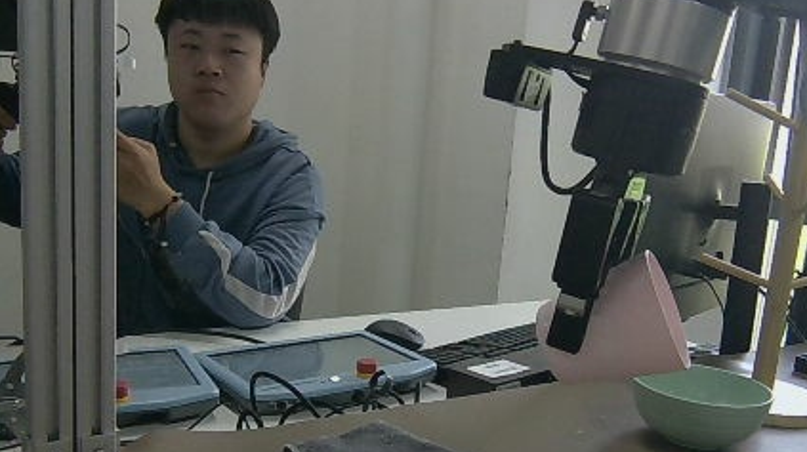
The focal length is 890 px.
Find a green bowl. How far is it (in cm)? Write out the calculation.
Position in the image: (706, 409)
Opposite edges: (633, 394), (764, 420)
Span in pixels = √((764 - 633)² + (420 - 394)²) = 134 px
Physical span ≈ 12.0 cm
Distance from the camera = focal length · physical span / span in pixels = 890 · 12.0 / 134 = 79.7 cm
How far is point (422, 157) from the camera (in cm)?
279.7
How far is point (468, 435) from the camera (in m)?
0.842
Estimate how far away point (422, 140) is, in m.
2.789
